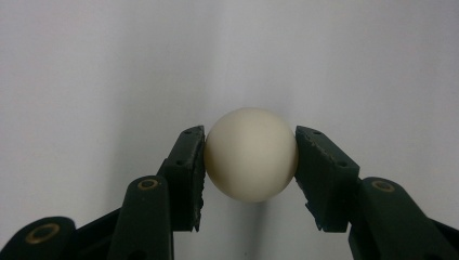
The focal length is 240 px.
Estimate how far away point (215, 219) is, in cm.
14.8
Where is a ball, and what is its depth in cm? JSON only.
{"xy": [250, 150], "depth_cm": 7.8}
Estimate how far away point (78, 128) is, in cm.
16.4
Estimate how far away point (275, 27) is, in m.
0.150
